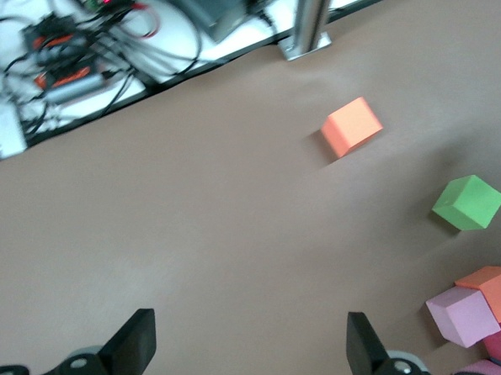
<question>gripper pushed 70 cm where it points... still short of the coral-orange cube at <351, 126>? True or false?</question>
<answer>False</answer>
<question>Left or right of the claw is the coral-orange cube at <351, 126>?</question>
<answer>right</answer>
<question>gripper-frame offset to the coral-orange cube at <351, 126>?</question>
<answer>Right by 13.0 cm, up by 15.2 cm, forward by 34.5 cm</answer>
